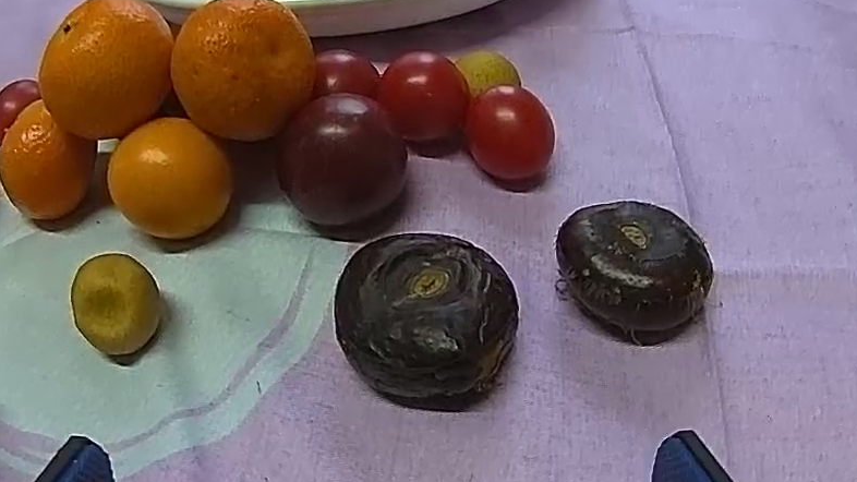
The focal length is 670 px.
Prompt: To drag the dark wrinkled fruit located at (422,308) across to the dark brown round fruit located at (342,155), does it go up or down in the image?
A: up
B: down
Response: A

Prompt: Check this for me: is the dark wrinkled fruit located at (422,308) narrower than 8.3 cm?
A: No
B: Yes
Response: B

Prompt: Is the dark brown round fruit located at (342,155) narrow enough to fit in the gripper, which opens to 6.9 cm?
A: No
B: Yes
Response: B

